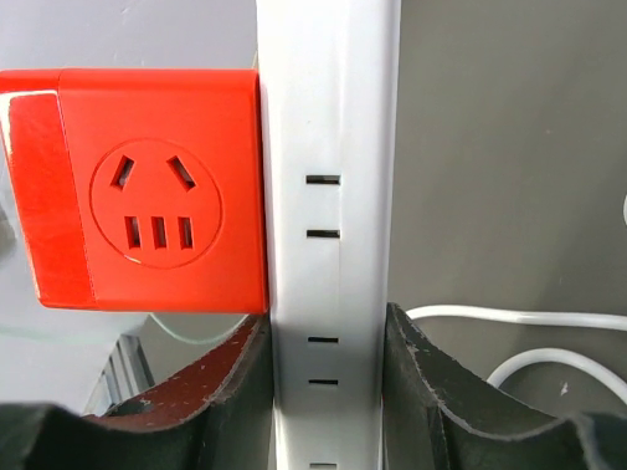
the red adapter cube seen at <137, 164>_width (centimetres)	5.9
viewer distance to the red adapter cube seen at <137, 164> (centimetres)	11.2
